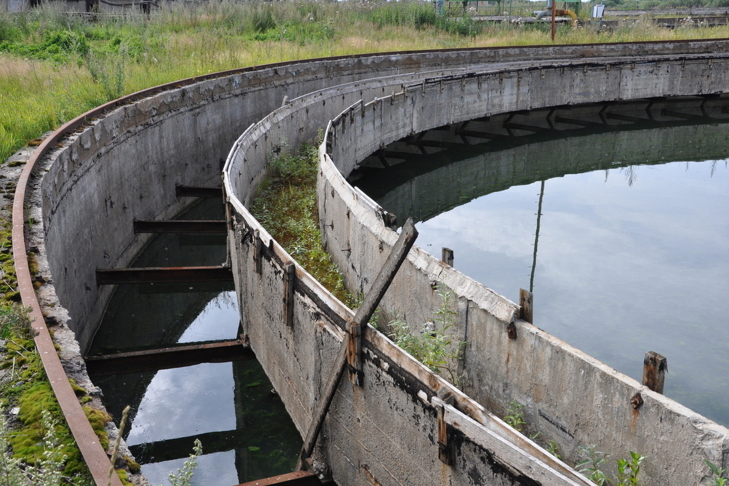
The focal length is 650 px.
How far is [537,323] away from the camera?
28.9ft

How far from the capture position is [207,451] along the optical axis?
21.9ft

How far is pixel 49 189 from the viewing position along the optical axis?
7182 millimetres

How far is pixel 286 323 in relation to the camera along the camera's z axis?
6109 millimetres

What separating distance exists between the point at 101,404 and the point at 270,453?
315 centimetres

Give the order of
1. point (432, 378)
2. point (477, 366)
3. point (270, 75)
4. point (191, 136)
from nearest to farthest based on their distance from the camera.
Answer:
point (432, 378), point (477, 366), point (191, 136), point (270, 75)

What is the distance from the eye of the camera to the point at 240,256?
7445 millimetres

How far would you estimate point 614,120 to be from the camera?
22192mm

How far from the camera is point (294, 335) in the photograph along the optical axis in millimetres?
6015

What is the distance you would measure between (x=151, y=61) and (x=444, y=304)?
1326cm

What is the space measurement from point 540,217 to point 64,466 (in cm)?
1127

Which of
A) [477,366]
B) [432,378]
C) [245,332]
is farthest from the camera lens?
[245,332]

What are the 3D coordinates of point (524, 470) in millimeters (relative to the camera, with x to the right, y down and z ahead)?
(859, 1224, 3485)

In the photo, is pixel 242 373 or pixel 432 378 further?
pixel 242 373

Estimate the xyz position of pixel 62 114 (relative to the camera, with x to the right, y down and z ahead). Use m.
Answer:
(-4.66, -1.98, 10.02)

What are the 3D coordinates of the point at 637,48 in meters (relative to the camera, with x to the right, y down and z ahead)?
(10.29, -7.35, 24.52)

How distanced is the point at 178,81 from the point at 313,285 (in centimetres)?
893

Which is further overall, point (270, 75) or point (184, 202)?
point (270, 75)

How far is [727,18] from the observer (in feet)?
118

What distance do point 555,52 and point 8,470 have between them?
78.2ft

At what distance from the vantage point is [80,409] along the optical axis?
11.2 ft

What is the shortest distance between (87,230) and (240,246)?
2.59m

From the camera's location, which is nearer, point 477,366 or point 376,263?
point 477,366
